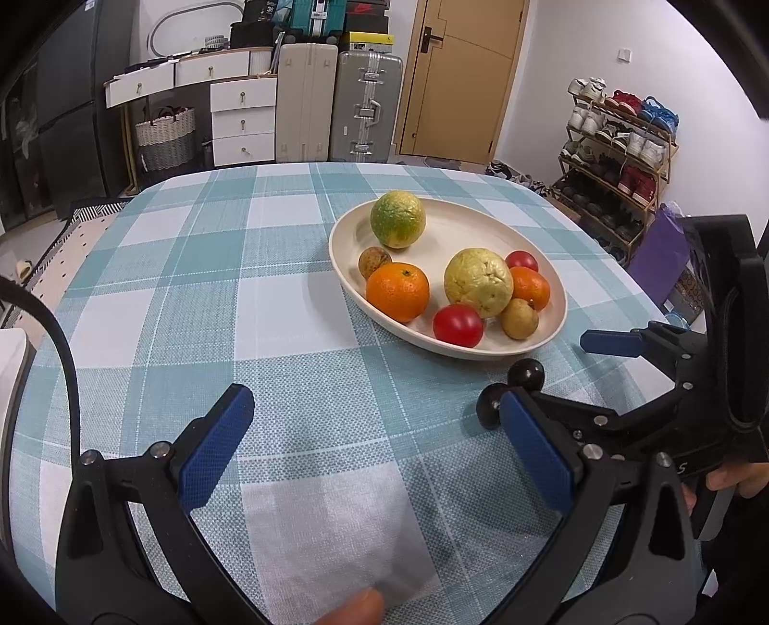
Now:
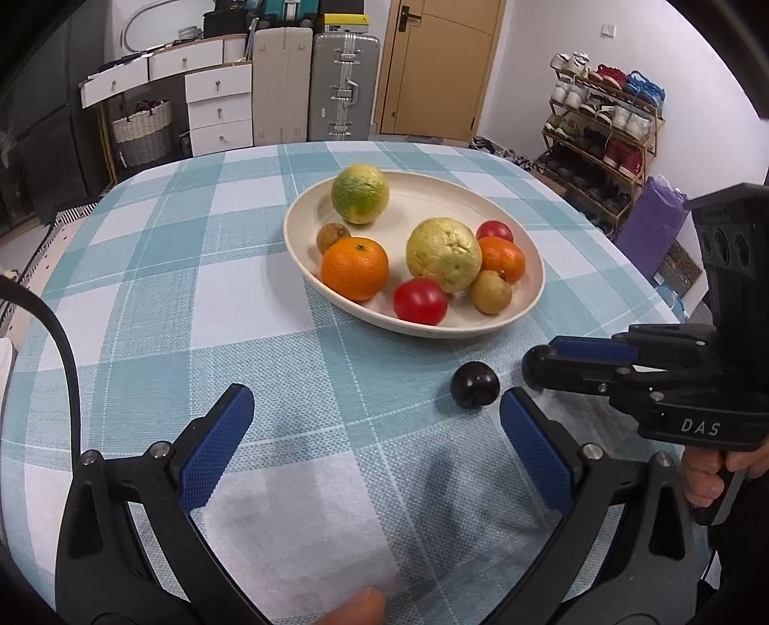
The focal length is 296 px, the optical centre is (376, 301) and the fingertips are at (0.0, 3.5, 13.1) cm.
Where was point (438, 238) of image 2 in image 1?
[477, 268]
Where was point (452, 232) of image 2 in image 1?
[490, 263]
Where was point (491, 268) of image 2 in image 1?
[521, 297]
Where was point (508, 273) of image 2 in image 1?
[535, 302]
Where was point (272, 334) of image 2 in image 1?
[317, 350]
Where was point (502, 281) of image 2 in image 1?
[531, 309]
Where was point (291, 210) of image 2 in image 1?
[333, 231]
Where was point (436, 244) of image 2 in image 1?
[475, 274]
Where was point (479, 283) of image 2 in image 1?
[510, 311]
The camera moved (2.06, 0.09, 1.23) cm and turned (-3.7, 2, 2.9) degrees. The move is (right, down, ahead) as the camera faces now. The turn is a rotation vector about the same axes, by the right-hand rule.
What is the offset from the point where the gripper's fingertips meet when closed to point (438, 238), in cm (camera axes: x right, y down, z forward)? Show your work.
Match in image 1: (477, 268)
Lens distortion: too large to triangulate
Estimated depth: about 17.3 cm
Right of the camera = (x - centre x) * depth / focal length = (438 - 376) * 17.3 / 296 = 3.6 cm
Down from the camera = (y - centre y) * depth / focal length = (238 - 301) * 17.3 / 296 = -3.7 cm
From the fingertips = (right, down, depth) - fingertips = (3.6, -3.7, 17.3) - (0.0, 3.5, 13.1) = (3.6, -7.2, 4.2) cm
Is that point where the fingertips would close? no
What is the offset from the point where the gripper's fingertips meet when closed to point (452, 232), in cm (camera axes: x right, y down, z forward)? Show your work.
Match in image 1: (490, 263)
Lens distortion: too large to triangulate
Estimated depth: about 17.3 cm
Right of the camera: about 4.6 cm
Down from the camera: about -4.2 cm
From the fingertips = (right, down, depth) - fingertips = (4.6, -4.2, 17.3) - (0.0, 3.5, 13.1) = (4.6, -7.7, 4.2) cm
Is that point where the fingertips would close? no
